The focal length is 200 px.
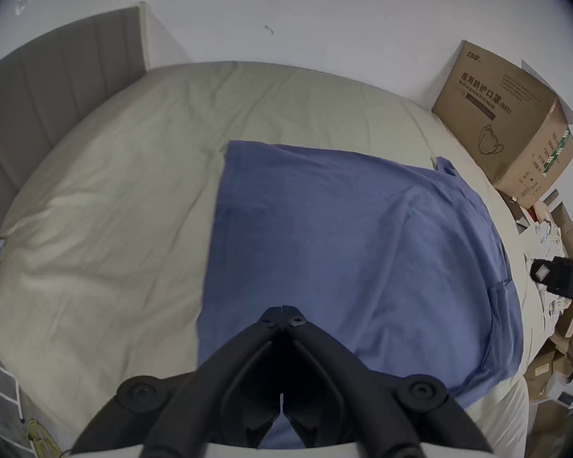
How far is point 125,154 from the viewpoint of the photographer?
281 mm

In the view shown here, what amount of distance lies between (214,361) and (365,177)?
34.1 cm

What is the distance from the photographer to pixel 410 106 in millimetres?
719

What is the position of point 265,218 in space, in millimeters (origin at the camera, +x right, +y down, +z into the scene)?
(-26, -14, 251)

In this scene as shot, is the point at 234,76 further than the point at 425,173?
Yes

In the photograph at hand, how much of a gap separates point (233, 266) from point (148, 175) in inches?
8.05

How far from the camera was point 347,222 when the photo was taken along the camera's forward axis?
0.886 feet

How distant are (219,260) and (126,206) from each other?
165 millimetres

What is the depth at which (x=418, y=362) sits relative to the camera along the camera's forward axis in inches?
6.92

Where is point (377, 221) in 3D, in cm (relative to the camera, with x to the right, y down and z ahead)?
(13.3, -1.1, 28.2)

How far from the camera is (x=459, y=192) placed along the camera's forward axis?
1.200 ft

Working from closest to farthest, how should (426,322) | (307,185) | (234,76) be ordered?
(426,322) < (307,185) < (234,76)

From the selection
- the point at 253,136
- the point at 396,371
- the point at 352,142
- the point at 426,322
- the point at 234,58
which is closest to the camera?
the point at 396,371

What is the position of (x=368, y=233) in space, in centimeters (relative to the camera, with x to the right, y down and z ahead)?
(11.2, 0.7, 26.6)

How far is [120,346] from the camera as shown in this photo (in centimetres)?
13.9

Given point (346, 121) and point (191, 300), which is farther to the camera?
point (346, 121)

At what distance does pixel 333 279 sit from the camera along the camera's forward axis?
22.2 centimetres

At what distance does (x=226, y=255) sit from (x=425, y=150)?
22.74 inches

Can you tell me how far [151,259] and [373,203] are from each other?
0.31 m

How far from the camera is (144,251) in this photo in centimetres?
20.0

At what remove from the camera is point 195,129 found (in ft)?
1.11

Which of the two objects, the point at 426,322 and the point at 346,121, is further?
the point at 346,121

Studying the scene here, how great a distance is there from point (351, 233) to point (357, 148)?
218 mm
